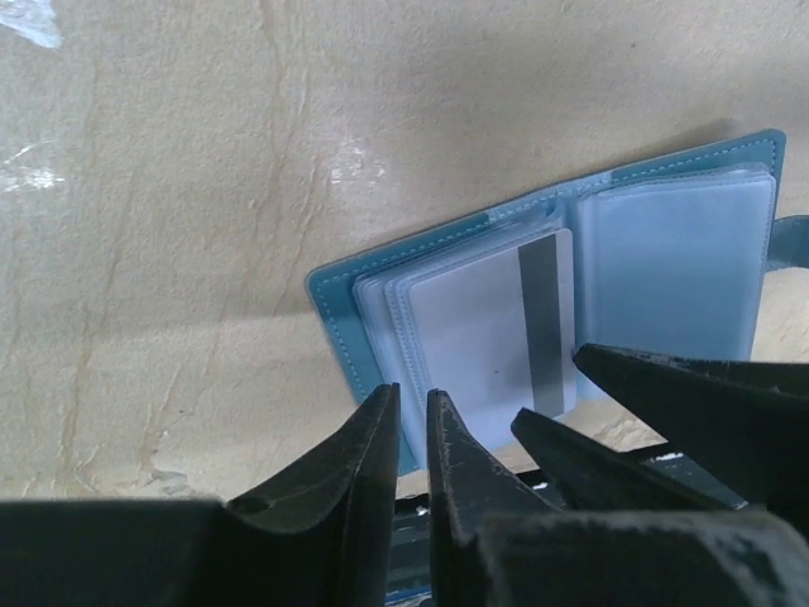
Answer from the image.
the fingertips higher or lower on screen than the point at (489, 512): Higher.
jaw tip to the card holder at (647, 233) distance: 10 cm.
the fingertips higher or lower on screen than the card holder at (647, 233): Lower.
